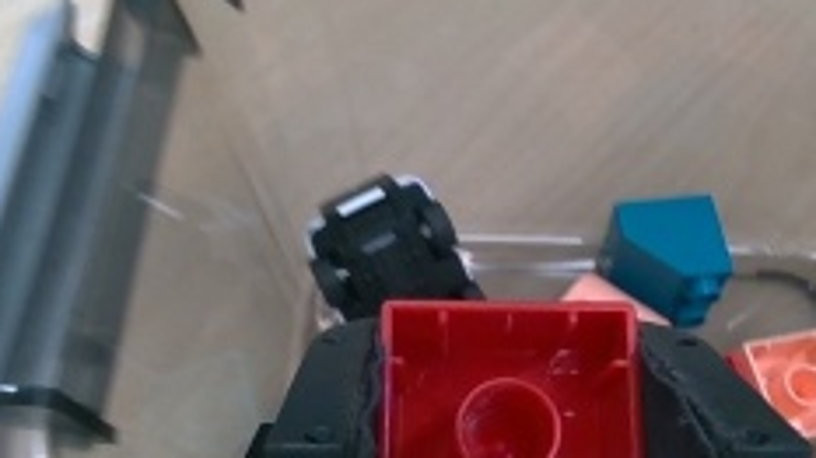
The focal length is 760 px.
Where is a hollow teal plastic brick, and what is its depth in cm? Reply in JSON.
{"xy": [667, 256], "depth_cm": 23.2}
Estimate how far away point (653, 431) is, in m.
0.09
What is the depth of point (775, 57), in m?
0.31
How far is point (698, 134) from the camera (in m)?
0.30
